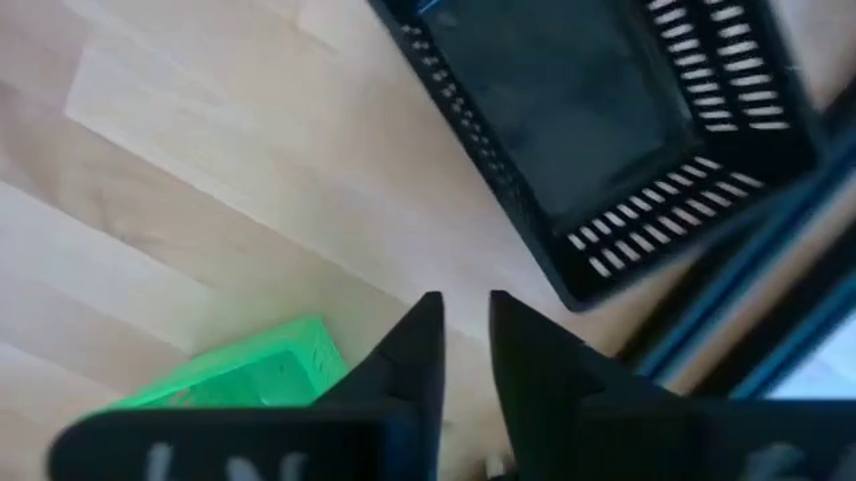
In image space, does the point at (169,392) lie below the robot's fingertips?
yes
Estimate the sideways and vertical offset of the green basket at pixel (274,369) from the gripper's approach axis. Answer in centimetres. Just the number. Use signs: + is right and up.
(-9.5, -9.5)
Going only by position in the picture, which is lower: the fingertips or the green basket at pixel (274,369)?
the green basket at pixel (274,369)
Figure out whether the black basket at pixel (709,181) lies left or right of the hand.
right
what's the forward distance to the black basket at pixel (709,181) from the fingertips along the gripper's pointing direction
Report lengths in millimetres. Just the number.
81
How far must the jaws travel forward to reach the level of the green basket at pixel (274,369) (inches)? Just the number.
3.9
